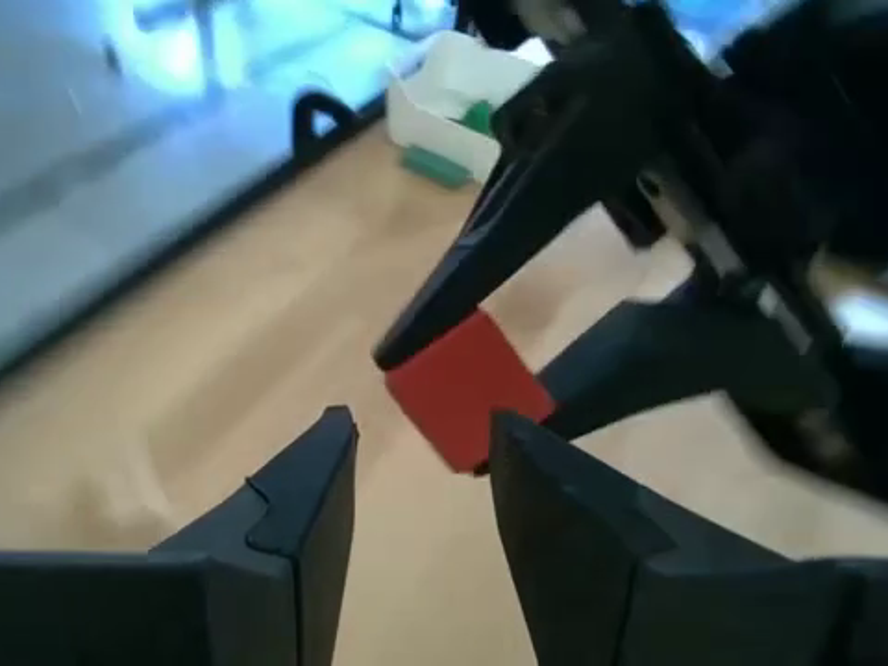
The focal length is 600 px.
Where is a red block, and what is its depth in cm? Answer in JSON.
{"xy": [463, 380], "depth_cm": 14.2}
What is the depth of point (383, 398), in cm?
46.1
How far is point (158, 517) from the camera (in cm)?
37.2
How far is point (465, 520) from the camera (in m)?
0.402
